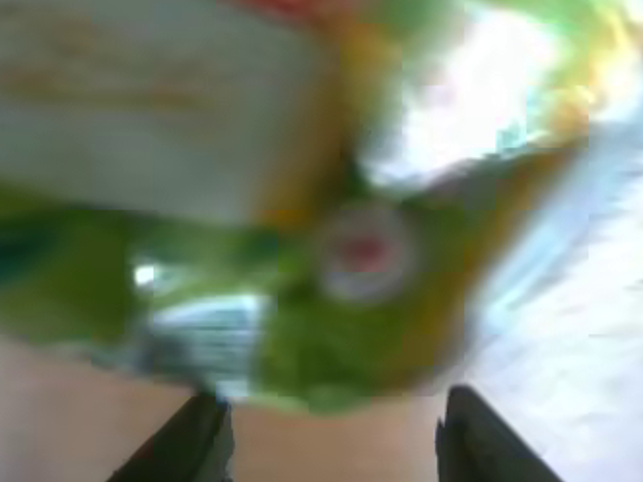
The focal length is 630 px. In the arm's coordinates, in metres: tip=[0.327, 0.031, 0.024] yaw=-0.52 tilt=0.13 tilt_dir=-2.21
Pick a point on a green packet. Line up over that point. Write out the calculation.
Green packet: pixel (173, 92)
Spot straight below the gripper: (337, 262)
Offset right in the image: about -0.027 m
Offset up in the image: about 0.037 m
Image right, in the arm's axes = (cos(yaw), sin(yaw)) = (cos(-0.52), sin(-0.52)) = (0.868, -0.497)
Image up, in the arm's axes = (-sin(yaw), cos(yaw)) = (0.497, 0.868)
Move = offset right * image right + offset up * image up = -0.027 * (0.868, -0.497) + 0.037 * (0.497, 0.868) = (-0.005, 0.046) m
New position = tip + move = (0.327, 0.031) + (-0.005, 0.046) = (0.322, 0.077) m
Length of the move = sqrt((-0.005)^2 + 0.046^2) = 0.046 m
Lined up already (within 0.02 m)? 0.046 >= 0.02, so no
